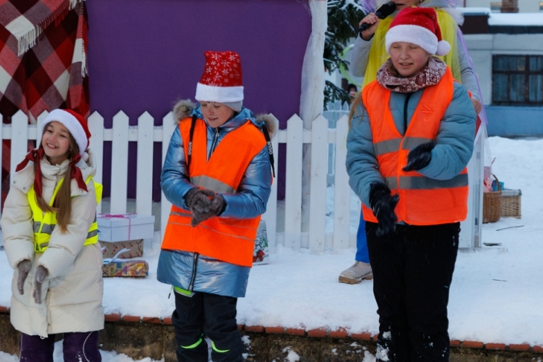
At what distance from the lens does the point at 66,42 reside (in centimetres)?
687

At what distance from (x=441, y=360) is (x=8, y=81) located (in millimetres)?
3919

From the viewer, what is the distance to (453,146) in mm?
4003

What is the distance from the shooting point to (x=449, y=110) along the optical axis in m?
4.09

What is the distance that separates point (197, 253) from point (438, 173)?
113 cm

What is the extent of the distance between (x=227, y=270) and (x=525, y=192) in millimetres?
7248

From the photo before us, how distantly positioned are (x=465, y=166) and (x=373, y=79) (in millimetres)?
1096

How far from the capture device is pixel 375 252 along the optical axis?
13.8 feet

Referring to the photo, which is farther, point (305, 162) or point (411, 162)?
point (305, 162)

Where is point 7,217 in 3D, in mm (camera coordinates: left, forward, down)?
(1197, 4302, 166)

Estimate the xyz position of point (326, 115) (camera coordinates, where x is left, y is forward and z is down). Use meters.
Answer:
(-0.65, 11.46, -0.78)

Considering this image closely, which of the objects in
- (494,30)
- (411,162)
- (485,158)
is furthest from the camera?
(494,30)

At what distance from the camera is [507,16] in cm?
2679

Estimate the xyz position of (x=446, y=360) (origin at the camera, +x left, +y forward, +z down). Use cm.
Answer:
(-74, 417, 76)

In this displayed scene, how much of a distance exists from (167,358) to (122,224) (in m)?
1.10

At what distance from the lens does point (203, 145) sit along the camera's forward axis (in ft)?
14.3

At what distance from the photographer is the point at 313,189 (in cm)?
653

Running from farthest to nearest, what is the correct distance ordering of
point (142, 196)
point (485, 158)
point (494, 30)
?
point (494, 30), point (485, 158), point (142, 196)

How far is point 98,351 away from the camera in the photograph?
175 inches

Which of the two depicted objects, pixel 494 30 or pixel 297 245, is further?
pixel 494 30

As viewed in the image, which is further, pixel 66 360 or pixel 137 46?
pixel 137 46

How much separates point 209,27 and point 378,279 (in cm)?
316

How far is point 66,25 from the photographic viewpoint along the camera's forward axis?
6.86 m
